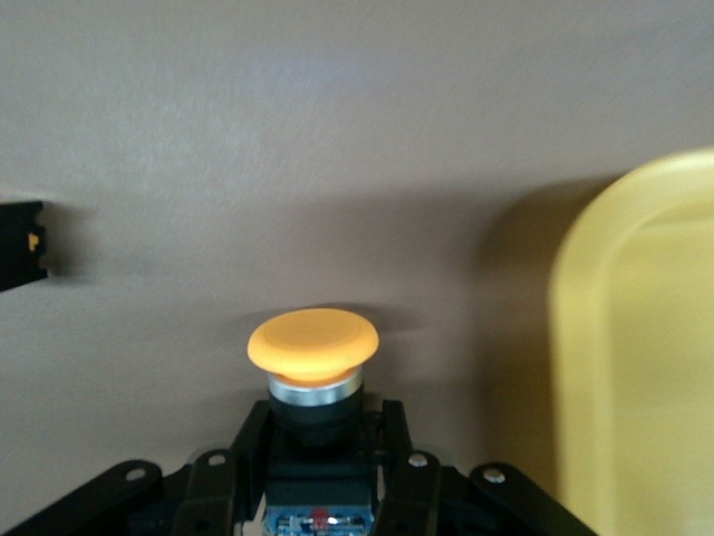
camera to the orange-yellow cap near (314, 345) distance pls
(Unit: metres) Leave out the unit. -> 0.13
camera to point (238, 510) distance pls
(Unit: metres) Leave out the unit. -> 0.11
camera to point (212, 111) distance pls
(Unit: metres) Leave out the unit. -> 0.15
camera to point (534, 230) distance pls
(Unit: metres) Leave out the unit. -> 0.15
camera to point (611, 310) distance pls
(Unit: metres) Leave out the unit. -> 0.15
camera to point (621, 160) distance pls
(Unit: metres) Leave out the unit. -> 0.14
